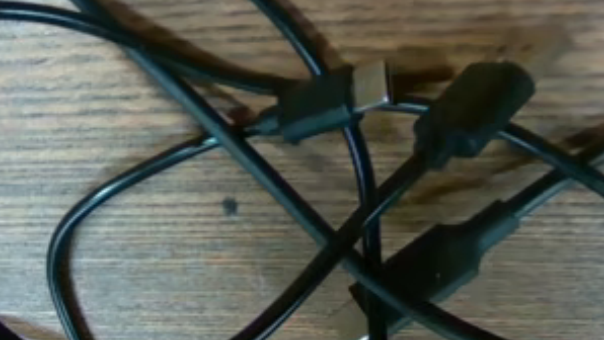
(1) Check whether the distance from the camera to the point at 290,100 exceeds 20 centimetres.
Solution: Nope.
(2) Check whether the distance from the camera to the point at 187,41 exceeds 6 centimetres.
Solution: Yep.
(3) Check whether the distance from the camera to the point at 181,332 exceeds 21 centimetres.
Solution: Nope.
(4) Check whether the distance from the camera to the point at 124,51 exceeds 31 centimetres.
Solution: Nope.
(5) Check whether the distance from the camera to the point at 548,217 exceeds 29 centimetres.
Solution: Nope.
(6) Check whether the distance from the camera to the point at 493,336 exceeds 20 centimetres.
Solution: Nope.
